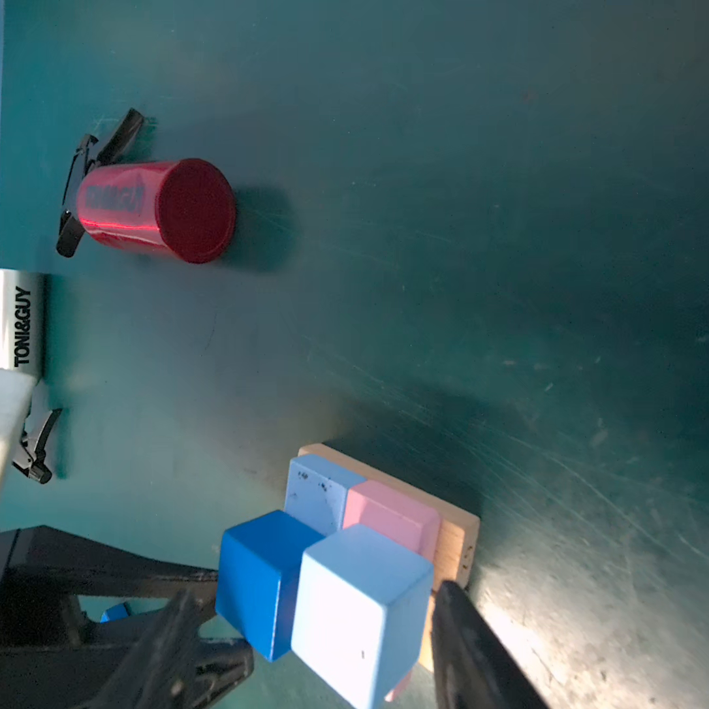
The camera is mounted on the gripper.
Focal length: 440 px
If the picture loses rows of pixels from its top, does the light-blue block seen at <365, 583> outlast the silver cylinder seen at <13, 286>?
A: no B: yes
B
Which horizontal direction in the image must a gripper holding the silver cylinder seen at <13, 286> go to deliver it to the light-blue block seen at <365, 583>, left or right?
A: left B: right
B
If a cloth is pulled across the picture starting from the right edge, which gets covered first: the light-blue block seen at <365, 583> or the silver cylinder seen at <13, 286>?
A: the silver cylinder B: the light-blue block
B
